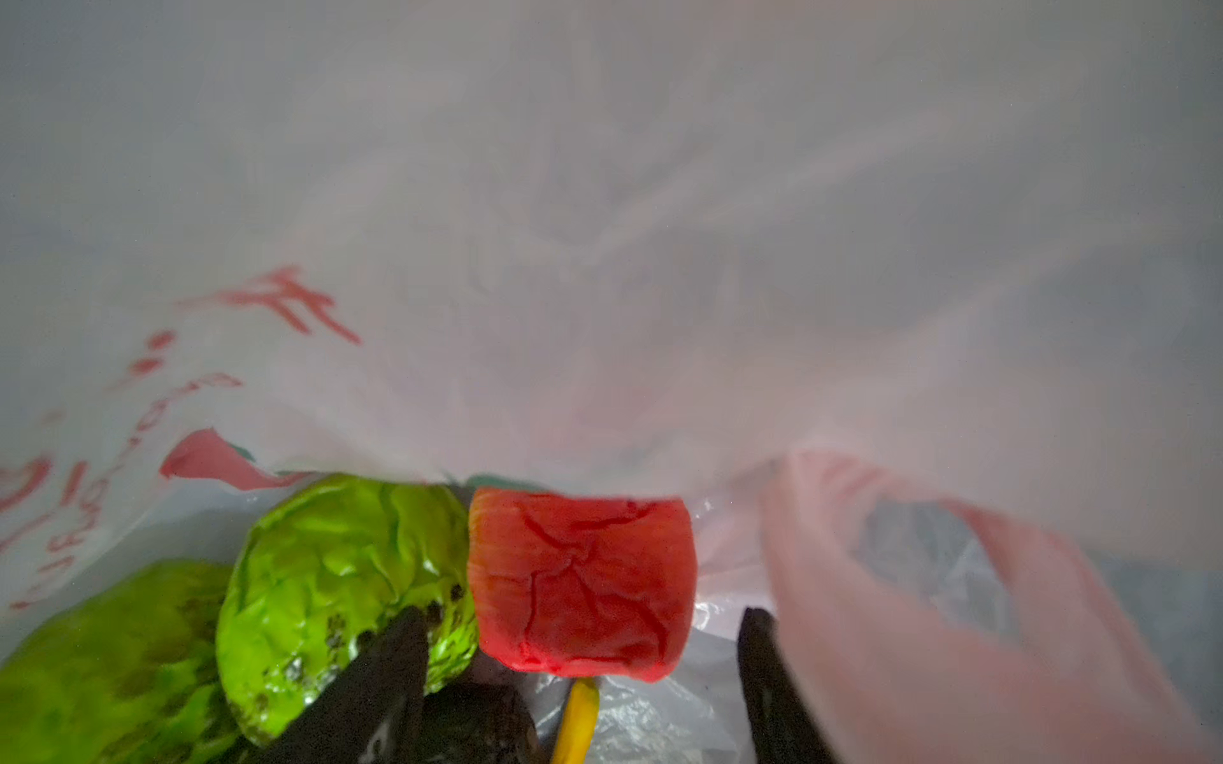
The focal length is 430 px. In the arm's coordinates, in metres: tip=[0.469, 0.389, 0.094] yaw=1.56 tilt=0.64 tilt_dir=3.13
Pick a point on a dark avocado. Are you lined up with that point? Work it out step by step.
Dark avocado: pixel (476, 721)
Going straight down, the gripper lands at: (593, 602)
Offset right in the image ≈ -0.037 m
Offset up in the image ≈ -0.042 m
Image right, in the arm's axes = (cos(yaw), sin(yaw)) = (cos(1.56), sin(1.56)) = (0.011, 1.000)
Image up, in the arm's axes = (-sin(yaw), cos(yaw)) = (-1.000, 0.011)
Move = offset right × image right + offset up × image up = -0.037 × (0.011, 1.000) + (-0.042) × (-1.000, 0.011) = (0.042, -0.037) m
New position = tip + move = (0.469, 0.389) + (0.042, -0.037) = (0.511, 0.352) m
Distance to move = √(0.042² + (-0.037)²) = 0.056 m
Lined up (within 0.02 m)? 0.056 ≥ 0.02, so no
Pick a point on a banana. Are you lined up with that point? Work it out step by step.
Banana: pixel (578, 721)
Going straight down, the gripper lands at: (593, 602)
Offset right in the image ≈ -0.004 m
Offset up in the image ≈ -0.051 m
Image right, in the arm's axes = (cos(yaw), sin(yaw)) = (cos(1.56), sin(1.56)) = (0.011, 1.000)
Image up, in the arm's axes = (-sin(yaw), cos(yaw)) = (-1.000, 0.011)
Move = offset right × image right + offset up × image up = -0.004 × (0.011, 1.000) + (-0.051) × (-1.000, 0.011) = (0.051, -0.005) m
New position = tip + move = (0.469, 0.389) + (0.051, -0.005) = (0.520, 0.384) m
Distance to move = √(0.051² + (-0.005)²) = 0.051 m
Lined up (within 0.02 m)? 0.051 ≥ 0.02, so no
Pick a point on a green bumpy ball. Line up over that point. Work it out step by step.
Green bumpy ball: pixel (344, 581)
Going straight down, the gripper lands at: (593, 602)
Offset right in the image ≈ -0.065 m
Offset up in the image ≈ 0.004 m
Image right, in the arm's axes = (cos(yaw), sin(yaw)) = (cos(1.56), sin(1.56)) = (0.011, 1.000)
Image up, in the arm's axes = (-sin(yaw), cos(yaw)) = (-1.000, 0.011)
Move = offset right × image right + offset up × image up = -0.065 × (0.011, 1.000) + 0.004 × (-1.000, 0.011) = (-0.005, -0.065) m
New position = tip + move = (0.469, 0.389) + (-0.005, -0.065) = (0.464, 0.324) m
Distance to move = √((-0.005)² + (-0.065)²) = 0.065 m
Lined up to begin with (within 0.02 m)? 0.065 ≥ 0.02, so no
